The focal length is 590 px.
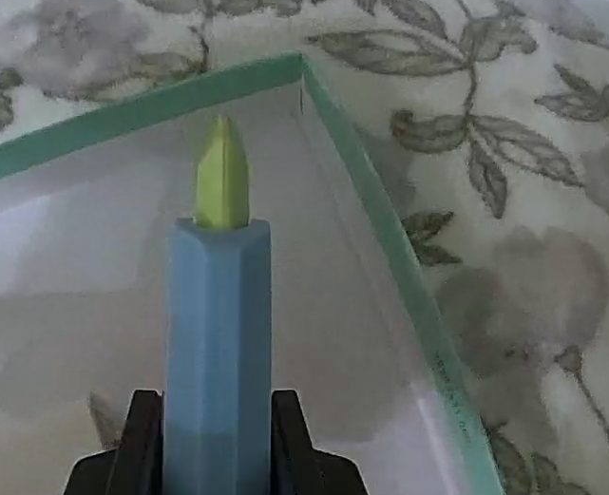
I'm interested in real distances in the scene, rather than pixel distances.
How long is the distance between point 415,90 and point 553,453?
137 millimetres

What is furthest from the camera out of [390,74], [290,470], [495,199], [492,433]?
[390,74]

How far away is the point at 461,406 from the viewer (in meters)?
0.144

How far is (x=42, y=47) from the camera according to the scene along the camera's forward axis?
22.5 cm

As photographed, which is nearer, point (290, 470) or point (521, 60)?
point (290, 470)

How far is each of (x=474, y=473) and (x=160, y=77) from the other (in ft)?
0.584

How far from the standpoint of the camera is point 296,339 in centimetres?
17.4

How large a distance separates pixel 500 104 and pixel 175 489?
0.184m

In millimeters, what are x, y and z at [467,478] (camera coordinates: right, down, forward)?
(47, 63, 149)

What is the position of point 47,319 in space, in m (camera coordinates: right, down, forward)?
(-0.082, 0.024, 0.175)

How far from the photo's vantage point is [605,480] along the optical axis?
15.8cm

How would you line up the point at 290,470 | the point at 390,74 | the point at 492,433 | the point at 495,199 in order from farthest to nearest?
1. the point at 390,74
2. the point at 495,199
3. the point at 492,433
4. the point at 290,470

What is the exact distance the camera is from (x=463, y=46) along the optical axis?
0.735 ft

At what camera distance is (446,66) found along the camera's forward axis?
0.720 ft

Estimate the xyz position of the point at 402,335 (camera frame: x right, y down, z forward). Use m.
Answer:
(0.029, 0.026, 0.171)

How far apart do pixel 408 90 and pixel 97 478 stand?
177 millimetres

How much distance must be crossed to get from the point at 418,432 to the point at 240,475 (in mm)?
86

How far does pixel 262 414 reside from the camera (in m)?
0.096

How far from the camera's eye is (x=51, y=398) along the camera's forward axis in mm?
165

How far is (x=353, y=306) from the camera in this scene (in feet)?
0.586

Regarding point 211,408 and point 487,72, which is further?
point 487,72

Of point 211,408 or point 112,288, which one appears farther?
point 112,288

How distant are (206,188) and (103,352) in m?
0.086
